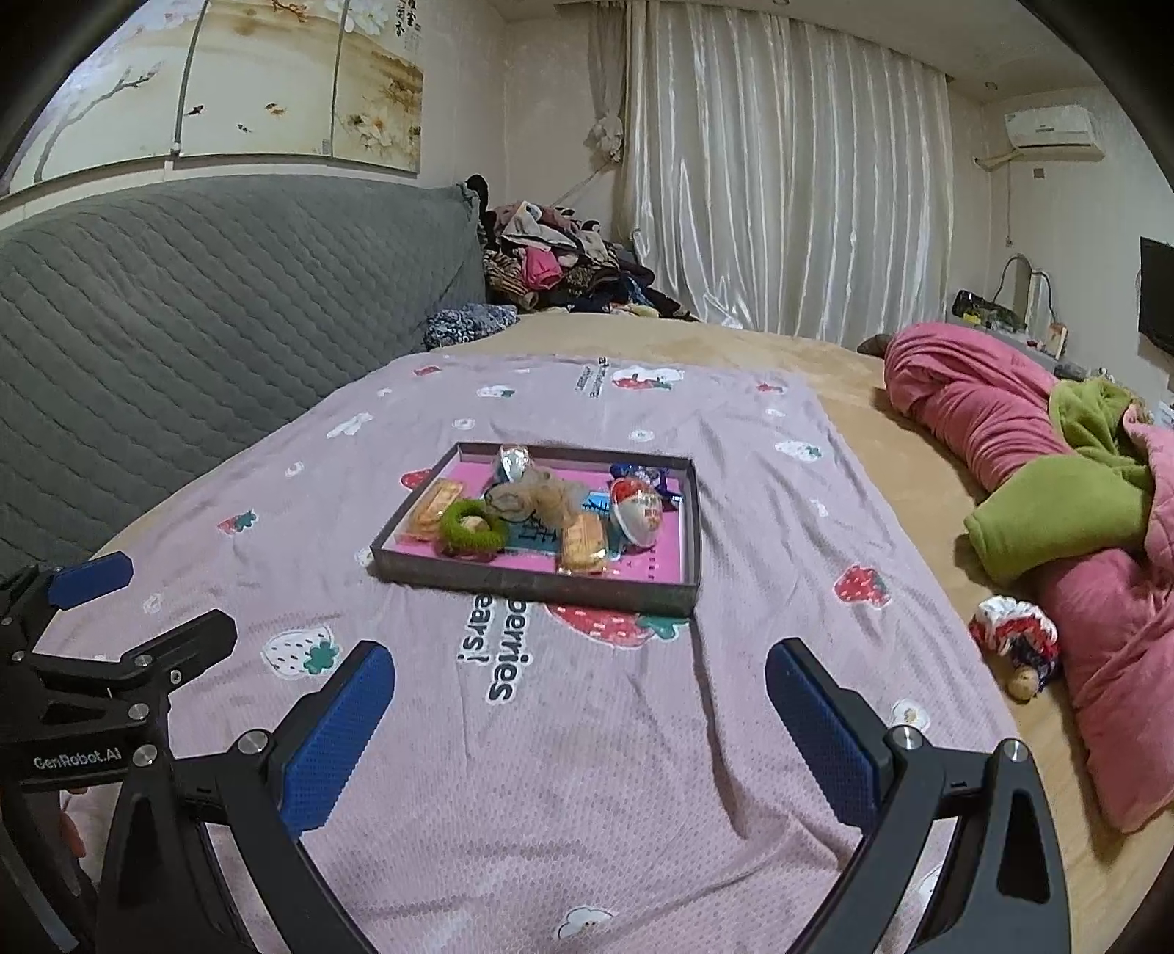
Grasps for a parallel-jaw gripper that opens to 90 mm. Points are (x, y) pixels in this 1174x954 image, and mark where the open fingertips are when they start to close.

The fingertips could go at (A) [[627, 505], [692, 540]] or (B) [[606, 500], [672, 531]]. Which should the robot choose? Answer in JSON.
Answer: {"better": "B", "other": "finger_hits_object"}

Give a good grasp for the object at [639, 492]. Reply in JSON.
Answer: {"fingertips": [[598, 515], [672, 520]]}

